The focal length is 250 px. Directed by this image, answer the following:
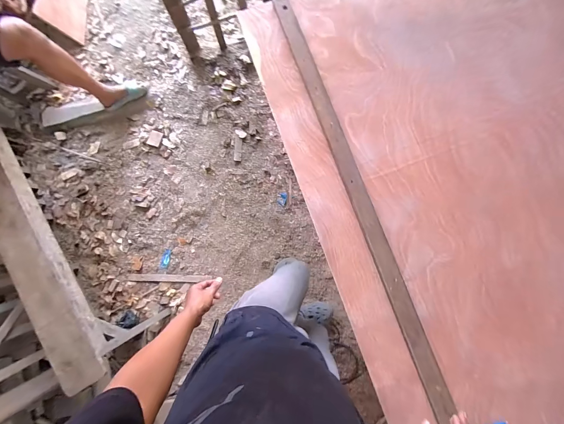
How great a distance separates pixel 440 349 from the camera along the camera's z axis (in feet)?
2.10

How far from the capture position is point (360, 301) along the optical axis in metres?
0.67

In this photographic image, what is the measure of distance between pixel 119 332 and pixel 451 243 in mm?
1325

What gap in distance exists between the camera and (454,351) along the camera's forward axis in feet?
2.10

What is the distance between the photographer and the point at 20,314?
1.10 metres

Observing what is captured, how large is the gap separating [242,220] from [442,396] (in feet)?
3.69

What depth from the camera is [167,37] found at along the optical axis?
1567mm

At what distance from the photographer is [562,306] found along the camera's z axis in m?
0.64

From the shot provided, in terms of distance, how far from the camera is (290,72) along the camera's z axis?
77.1cm

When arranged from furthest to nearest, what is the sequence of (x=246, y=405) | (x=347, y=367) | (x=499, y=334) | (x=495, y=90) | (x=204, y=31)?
1. (x=204, y=31)
2. (x=347, y=367)
3. (x=495, y=90)
4. (x=499, y=334)
5. (x=246, y=405)

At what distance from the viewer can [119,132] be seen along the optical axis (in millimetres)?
1611

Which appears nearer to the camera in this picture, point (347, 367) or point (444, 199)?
point (444, 199)

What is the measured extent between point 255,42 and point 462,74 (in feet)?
2.10

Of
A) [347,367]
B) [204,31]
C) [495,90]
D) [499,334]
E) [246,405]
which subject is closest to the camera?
[246,405]

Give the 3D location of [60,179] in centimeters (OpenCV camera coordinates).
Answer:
(-138.2, -20.0, 156.8)

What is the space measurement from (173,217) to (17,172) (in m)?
0.68

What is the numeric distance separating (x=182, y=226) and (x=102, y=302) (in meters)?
0.65

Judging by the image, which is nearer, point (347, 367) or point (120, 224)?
point (347, 367)

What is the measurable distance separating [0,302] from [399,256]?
5.553 feet

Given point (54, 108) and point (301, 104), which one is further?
point (54, 108)

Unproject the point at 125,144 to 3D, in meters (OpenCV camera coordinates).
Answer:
(-0.991, -0.425, 1.588)

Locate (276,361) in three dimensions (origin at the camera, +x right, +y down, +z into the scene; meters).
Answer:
(-0.008, 0.201, 0.339)

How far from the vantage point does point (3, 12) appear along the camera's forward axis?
3.049 feet
